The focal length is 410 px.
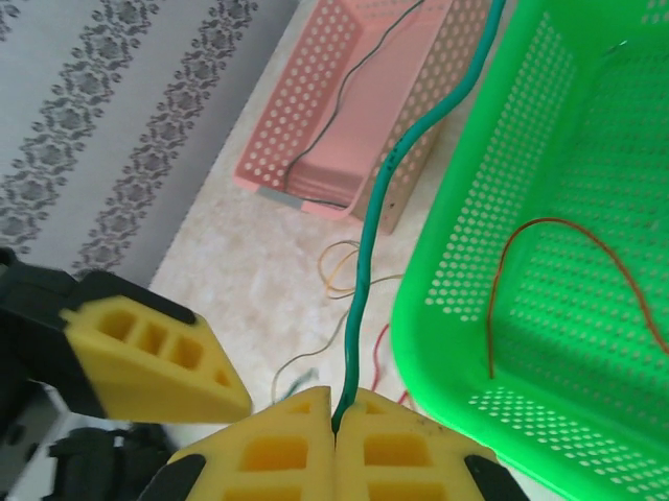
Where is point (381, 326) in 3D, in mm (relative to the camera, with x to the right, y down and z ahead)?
(46, 71, 409)

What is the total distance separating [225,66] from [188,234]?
30.6 cm

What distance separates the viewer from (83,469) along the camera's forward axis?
43.1cm

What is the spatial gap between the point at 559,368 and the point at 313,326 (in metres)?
0.25

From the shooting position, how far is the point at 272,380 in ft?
1.54

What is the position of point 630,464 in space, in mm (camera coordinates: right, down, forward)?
(166, 118, 228)

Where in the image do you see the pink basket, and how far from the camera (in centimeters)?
(345, 115), 53.5 centimeters

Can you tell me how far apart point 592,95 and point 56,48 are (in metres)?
0.66

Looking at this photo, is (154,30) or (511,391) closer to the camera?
(511,391)

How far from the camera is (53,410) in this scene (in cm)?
15.1

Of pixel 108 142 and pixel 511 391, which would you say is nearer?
pixel 511 391

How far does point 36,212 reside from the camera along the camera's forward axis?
2.010 feet

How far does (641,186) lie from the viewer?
1.006ft

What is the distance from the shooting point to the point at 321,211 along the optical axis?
0.39m

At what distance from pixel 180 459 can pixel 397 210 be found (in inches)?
15.01

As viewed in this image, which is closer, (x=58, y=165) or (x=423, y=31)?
(x=423, y=31)

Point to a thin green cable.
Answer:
(371, 239)

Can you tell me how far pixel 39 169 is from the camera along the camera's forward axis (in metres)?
0.60

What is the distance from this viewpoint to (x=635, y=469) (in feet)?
0.74
